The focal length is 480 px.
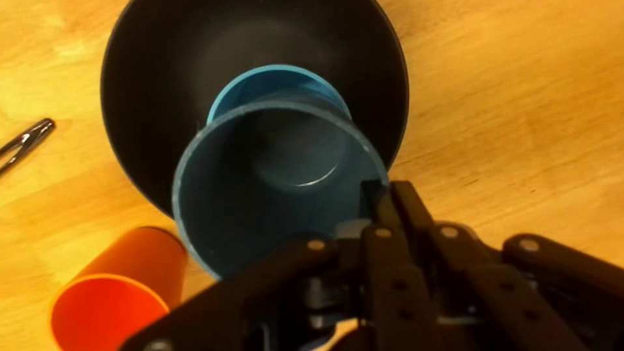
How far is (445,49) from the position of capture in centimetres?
32.0

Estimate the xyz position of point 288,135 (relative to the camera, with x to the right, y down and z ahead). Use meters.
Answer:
(-0.012, -0.020, 0.238)

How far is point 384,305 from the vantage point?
0.304 feet

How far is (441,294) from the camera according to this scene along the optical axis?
4.72 inches

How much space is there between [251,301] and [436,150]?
0.270 m

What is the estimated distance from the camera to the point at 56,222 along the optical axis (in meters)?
0.354

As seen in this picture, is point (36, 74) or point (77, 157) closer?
point (36, 74)

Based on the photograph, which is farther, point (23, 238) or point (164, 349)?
point (23, 238)

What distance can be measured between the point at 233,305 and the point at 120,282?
0.302 meters

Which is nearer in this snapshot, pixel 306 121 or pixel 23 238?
pixel 306 121

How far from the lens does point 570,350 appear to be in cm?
7.9

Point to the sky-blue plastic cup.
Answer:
[278, 84]

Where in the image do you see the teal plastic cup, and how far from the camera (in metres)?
(271, 191), 0.240 metres

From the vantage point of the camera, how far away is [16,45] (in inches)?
12.12

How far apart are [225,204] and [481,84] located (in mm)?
213

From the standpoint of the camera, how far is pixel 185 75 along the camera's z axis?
31.1 centimetres

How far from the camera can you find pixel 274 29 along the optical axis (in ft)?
1.012

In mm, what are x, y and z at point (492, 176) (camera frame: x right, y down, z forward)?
(132, 0, 354)

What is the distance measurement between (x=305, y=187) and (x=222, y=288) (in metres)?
0.145
